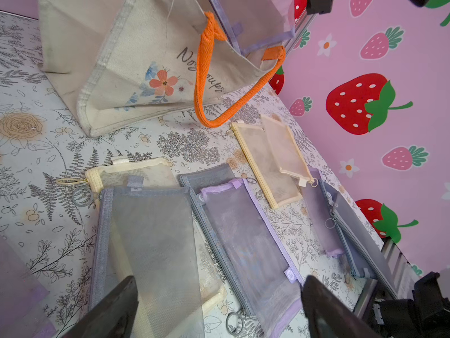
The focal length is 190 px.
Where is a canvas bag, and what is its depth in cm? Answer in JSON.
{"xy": [125, 52], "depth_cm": 22.5}
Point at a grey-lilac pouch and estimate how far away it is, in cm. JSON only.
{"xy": [267, 273], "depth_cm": 31.9}
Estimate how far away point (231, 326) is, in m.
0.254
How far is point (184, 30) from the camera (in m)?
0.226
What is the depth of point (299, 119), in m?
0.744
